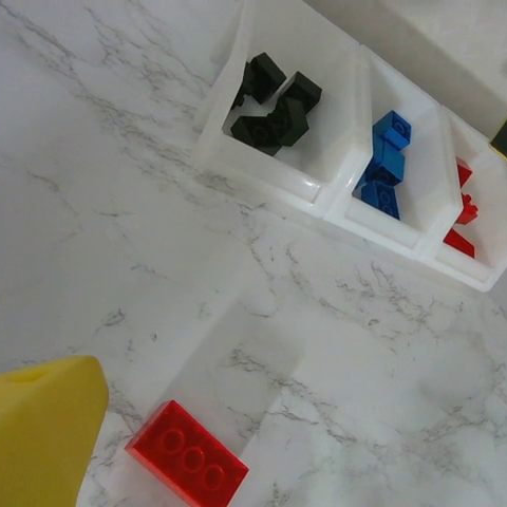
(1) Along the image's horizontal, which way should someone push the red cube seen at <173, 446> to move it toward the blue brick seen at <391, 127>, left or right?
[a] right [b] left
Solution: [a] right
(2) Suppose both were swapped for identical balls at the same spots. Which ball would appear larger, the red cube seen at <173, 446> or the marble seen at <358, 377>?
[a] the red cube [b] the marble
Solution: [a] the red cube
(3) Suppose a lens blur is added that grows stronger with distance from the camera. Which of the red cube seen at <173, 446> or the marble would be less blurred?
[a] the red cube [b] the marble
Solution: [a] the red cube
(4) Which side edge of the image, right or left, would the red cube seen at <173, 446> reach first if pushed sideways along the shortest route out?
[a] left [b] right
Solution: [a] left
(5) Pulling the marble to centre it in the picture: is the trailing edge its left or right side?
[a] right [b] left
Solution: [a] right
